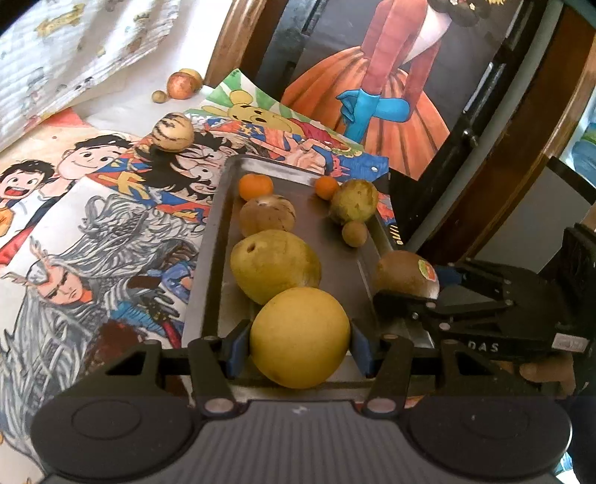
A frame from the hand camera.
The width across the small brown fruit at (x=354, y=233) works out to 2.9cm.
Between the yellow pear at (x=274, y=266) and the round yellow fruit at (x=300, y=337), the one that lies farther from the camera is the yellow pear.
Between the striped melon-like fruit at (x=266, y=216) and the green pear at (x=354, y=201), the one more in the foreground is the striped melon-like fruit.
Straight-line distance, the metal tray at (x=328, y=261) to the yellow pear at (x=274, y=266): 10.6cm.
